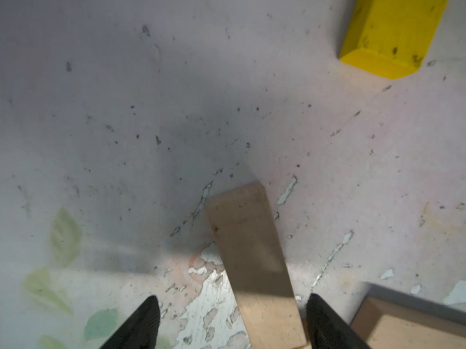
pre-approach TCP alignment for the tan plank - Right 1.0 centimetres, then up 1.3 centimetres.
gripper advance to level with the tan plank - 0.7 centimetres.
